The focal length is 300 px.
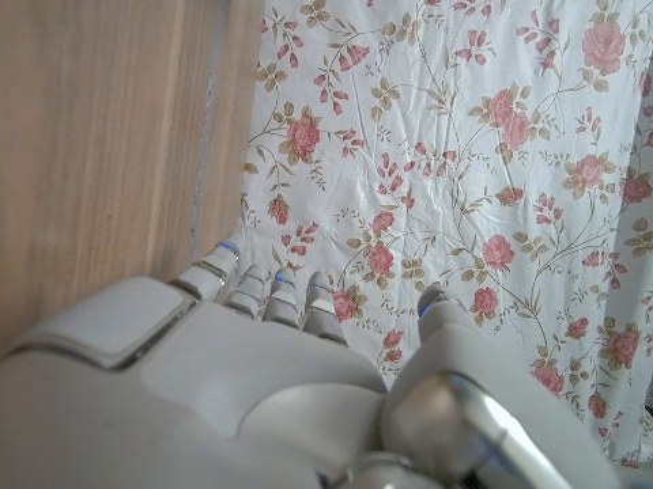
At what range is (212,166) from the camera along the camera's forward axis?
0.282 m

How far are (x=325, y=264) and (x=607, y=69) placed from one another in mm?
603

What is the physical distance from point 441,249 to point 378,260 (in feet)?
0.395

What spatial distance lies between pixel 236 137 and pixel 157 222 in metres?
0.247

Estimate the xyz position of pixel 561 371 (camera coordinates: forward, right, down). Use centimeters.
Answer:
(64.0, 46.2, 23.5)

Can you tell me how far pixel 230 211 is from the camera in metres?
0.408

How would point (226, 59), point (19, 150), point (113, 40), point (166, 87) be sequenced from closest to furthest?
1. point (19, 150)
2. point (113, 40)
3. point (166, 87)
4. point (226, 59)

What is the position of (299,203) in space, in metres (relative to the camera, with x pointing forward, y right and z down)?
(0.532, -0.049, -0.067)

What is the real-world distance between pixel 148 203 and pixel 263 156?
0.383 metres

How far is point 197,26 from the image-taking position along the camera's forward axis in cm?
19.8

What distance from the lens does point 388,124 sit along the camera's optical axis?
553 mm

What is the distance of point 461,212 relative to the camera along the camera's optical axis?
1.923 ft

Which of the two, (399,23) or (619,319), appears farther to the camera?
(619,319)

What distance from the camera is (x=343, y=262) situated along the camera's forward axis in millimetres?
552

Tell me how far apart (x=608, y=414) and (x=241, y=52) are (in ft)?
2.987

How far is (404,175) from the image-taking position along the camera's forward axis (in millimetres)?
563

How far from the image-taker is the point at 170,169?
177 millimetres

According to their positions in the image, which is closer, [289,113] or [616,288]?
[289,113]

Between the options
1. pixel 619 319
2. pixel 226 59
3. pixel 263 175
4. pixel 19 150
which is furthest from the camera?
pixel 619 319

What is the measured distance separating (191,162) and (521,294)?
63.6 cm

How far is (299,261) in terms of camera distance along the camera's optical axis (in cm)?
53.9

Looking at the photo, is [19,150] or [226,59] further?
[226,59]

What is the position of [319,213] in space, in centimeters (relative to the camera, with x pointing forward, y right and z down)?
(53.9, -1.6, -4.9)
